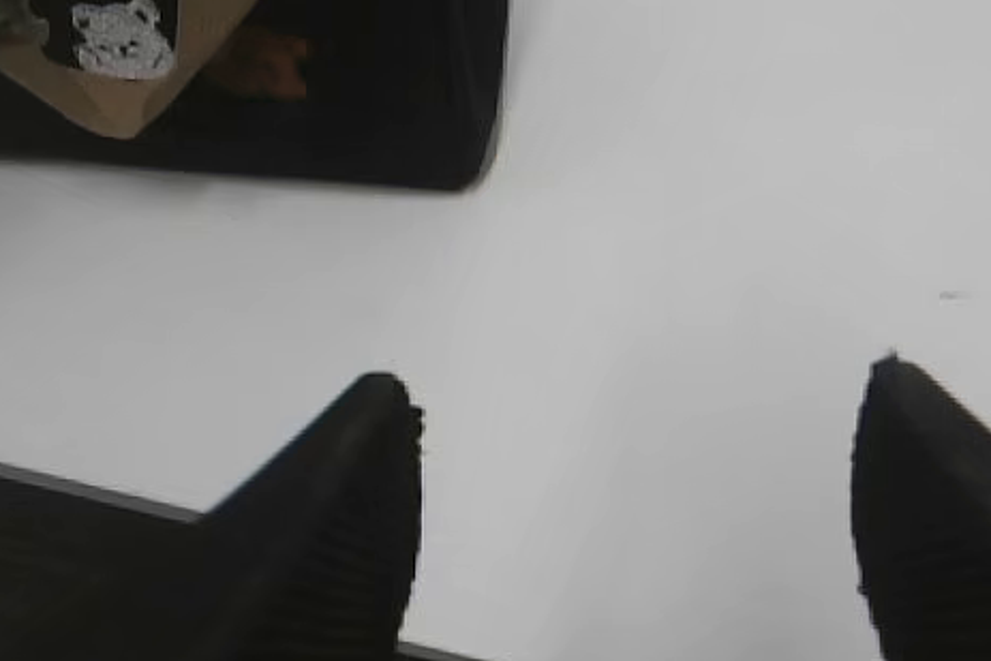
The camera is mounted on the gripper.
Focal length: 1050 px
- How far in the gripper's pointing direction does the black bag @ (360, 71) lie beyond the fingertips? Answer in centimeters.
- Around 28.9 cm to go.
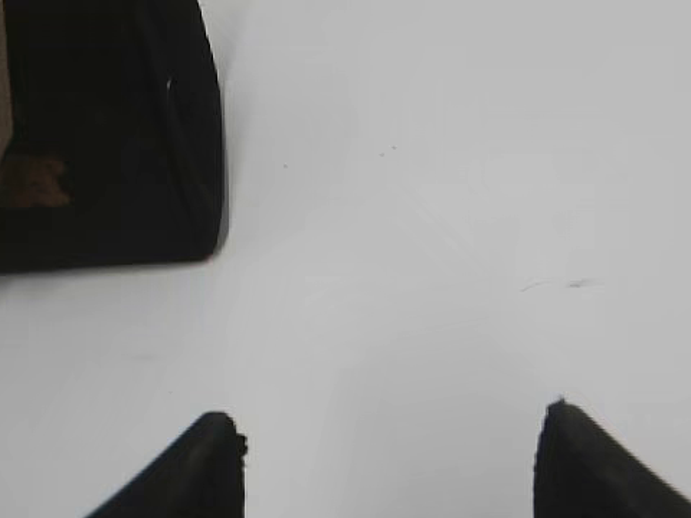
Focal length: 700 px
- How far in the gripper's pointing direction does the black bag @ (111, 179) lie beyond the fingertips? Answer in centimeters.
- Around 24.6 cm to go.
